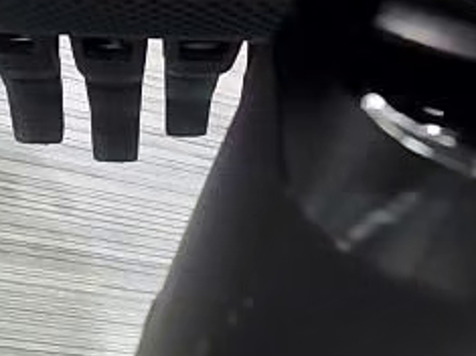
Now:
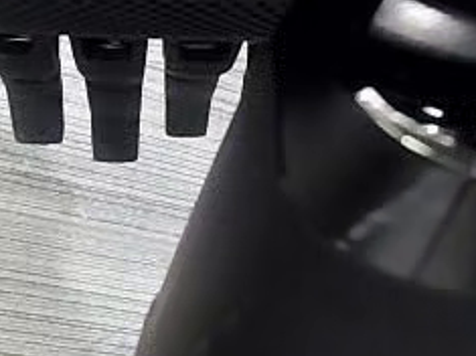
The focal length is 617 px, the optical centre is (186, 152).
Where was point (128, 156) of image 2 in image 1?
on the gripper
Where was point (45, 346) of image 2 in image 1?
out of view
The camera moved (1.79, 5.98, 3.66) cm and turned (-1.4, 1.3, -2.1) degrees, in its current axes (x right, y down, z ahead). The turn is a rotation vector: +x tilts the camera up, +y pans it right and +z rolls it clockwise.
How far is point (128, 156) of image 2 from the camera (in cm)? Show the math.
Same point in image 1: it moves with the camera, so can't triangulate
Depth by eye ≈ 21.4 cm
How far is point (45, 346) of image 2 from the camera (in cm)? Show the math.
Same point in image 1: out of view, so can't triangulate
Depth by eye ≈ 57.0 cm
